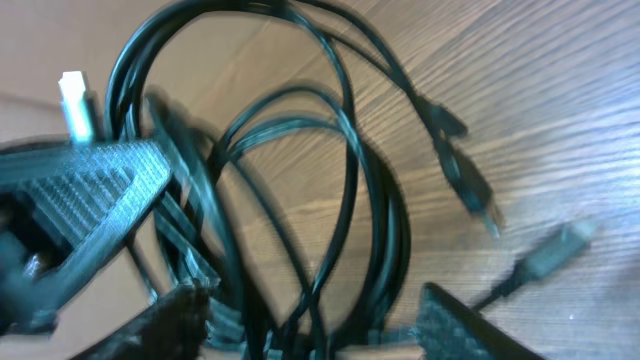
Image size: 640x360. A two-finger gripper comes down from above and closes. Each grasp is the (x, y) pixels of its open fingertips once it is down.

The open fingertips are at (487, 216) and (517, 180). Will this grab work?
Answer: No

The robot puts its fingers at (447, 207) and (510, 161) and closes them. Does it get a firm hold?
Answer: Yes

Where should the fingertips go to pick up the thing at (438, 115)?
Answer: [[436, 162], [464, 135]]

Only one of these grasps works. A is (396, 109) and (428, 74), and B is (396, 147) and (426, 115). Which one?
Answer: A

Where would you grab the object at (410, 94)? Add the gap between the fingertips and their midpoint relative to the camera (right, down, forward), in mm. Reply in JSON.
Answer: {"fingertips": [[398, 110], [428, 75]], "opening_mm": 46, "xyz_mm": [101, -89, 339]}

